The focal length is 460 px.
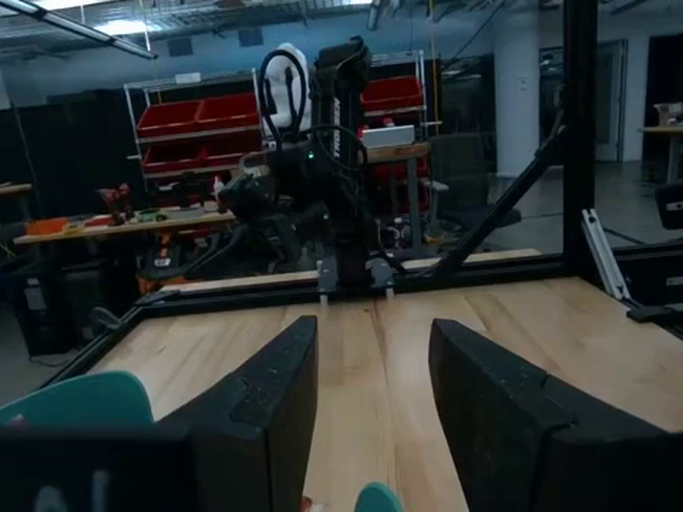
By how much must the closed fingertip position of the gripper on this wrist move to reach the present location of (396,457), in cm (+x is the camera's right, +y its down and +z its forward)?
(3.9, 16.0, 29.9)

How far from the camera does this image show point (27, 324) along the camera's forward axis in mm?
3148

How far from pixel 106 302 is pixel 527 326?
3156 mm

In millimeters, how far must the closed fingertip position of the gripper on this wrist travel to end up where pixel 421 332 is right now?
566

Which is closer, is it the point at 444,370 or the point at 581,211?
the point at 444,370

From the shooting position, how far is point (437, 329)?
10.0 centimetres

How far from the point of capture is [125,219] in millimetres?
3301

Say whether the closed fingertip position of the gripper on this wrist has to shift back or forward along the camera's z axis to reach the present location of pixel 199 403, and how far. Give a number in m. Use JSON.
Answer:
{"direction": "back", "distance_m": 0.047}

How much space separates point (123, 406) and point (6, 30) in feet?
20.499

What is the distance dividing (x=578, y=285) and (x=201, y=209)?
3.000 meters

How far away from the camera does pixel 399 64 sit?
5003 millimetres

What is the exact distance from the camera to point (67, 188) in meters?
4.571

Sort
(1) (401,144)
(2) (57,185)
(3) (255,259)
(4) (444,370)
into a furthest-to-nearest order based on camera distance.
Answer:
(2) (57,185), (1) (401,144), (3) (255,259), (4) (444,370)

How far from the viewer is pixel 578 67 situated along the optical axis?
26.92 inches

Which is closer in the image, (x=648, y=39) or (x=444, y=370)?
(x=444, y=370)

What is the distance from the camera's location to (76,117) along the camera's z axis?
181.70 inches

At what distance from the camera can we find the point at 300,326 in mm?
96

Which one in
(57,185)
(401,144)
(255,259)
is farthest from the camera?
(57,185)

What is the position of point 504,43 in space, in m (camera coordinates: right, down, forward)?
(1.816, -2.369, 5.130)

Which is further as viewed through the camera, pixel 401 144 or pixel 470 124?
pixel 470 124

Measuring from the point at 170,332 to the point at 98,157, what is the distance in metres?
4.552

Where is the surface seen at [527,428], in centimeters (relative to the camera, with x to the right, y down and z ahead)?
(2.6, 2.4, 6.3)

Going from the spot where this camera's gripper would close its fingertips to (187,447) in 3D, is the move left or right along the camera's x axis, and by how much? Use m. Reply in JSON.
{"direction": "left", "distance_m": 0.021}

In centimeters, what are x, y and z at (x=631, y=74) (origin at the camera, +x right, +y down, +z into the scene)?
(320.5, -200.7, 508.2)

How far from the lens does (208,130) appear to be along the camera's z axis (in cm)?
428.0

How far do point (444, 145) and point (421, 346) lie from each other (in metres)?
2.949

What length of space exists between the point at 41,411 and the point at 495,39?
580.2 centimetres
